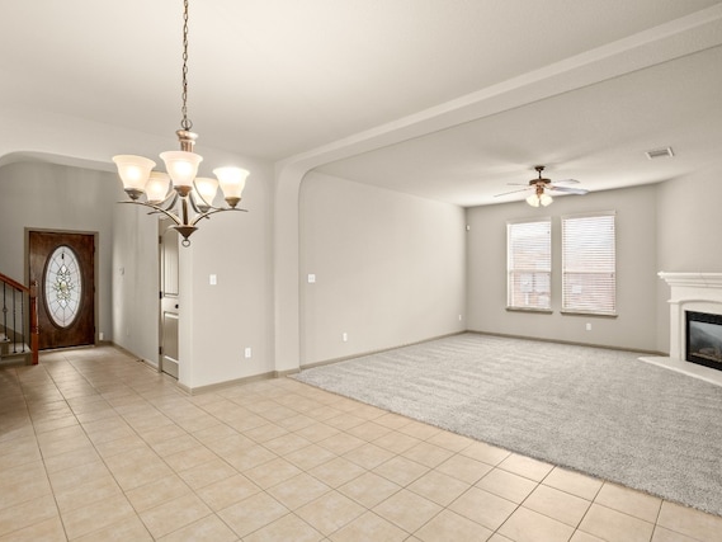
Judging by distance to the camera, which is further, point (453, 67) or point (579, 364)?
point (579, 364)

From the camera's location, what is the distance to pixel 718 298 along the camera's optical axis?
5201mm

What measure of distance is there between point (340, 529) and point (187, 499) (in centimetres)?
100

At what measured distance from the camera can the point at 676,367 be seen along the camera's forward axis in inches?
212

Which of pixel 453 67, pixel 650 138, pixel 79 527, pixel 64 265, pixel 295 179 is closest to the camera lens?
pixel 79 527

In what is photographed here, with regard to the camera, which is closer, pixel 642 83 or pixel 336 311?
pixel 642 83

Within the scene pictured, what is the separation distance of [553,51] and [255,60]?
1.94 metres

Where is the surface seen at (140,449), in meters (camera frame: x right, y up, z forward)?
(-1.71, -1.39, 3.23)

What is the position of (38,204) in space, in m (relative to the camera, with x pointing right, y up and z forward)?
(-5.45, 1.12, 7.14)

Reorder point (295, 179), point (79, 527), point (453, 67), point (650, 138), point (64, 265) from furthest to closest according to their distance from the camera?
point (64, 265)
point (295, 179)
point (650, 138)
point (453, 67)
point (79, 527)

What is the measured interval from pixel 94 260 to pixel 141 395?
4289 millimetres

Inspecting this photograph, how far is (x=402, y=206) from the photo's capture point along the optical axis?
285 inches

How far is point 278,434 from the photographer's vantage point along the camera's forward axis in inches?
137

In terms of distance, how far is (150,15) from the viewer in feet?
7.52

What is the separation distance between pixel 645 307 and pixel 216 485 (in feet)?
22.3

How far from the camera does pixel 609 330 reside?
6839 mm

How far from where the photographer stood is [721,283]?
16.8ft

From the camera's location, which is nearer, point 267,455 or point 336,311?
point 267,455

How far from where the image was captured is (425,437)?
3386mm

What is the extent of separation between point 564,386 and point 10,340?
7.91 metres

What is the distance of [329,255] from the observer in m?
6.01

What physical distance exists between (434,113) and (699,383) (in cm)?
452

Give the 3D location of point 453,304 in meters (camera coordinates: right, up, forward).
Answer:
(1.95, -0.69, 8.44)
